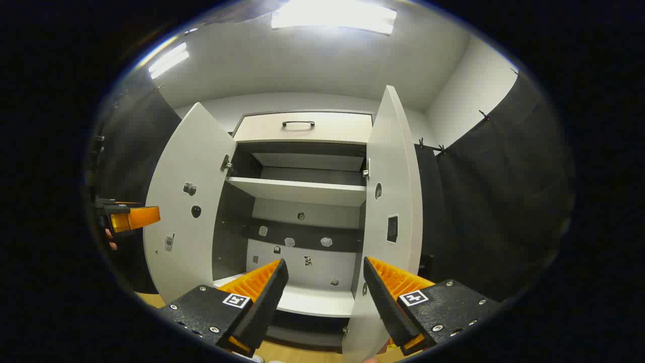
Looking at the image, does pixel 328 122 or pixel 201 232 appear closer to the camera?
pixel 201 232

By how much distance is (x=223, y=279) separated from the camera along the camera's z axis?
35.8 cm

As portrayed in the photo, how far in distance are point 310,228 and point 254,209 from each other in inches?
9.26

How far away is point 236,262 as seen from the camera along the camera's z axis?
0.447 meters

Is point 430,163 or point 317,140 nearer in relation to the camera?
point 317,140

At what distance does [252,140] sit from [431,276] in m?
0.897

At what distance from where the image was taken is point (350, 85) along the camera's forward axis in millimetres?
1796

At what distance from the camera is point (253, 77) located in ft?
5.226

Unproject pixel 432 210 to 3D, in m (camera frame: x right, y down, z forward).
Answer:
(0.470, 0.125, 0.572)

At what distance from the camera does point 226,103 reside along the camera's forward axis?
1864 mm

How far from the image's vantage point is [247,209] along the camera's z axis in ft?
1.786

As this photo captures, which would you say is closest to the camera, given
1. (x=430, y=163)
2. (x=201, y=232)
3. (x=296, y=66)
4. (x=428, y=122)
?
(x=201, y=232)

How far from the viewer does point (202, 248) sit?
0.996 ft

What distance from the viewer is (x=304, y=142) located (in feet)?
1.511

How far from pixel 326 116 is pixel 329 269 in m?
0.592

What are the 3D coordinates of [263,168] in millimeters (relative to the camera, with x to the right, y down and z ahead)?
(-253, -81, 644)

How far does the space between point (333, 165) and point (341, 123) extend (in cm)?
17.9

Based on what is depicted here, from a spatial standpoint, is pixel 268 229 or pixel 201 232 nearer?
pixel 201 232

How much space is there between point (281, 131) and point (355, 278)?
60.2 centimetres

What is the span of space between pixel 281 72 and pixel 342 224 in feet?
7.196

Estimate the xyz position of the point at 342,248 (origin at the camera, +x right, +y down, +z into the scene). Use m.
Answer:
(0.065, 0.246, 0.516)

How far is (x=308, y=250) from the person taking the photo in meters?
0.519

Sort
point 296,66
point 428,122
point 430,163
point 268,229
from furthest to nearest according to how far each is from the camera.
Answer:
point 428,122 → point 296,66 → point 430,163 → point 268,229
